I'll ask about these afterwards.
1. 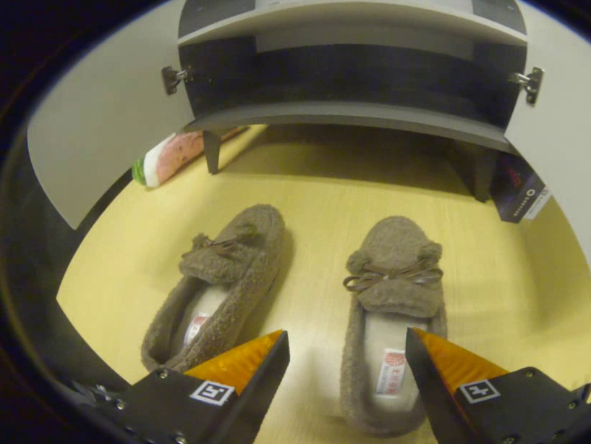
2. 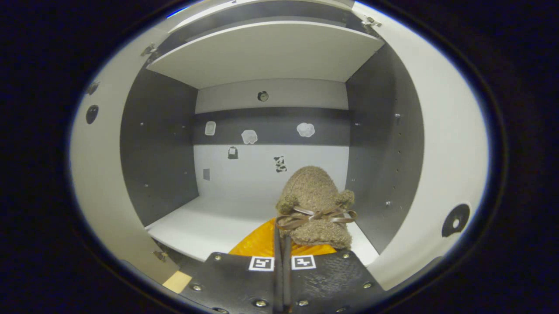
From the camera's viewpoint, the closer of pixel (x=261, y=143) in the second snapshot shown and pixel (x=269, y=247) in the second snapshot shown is pixel (x=269, y=247) in the second snapshot shown.
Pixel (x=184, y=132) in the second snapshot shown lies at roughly 34.8 centimetres from the camera.
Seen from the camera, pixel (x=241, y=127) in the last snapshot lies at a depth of 38.2 centimetres.
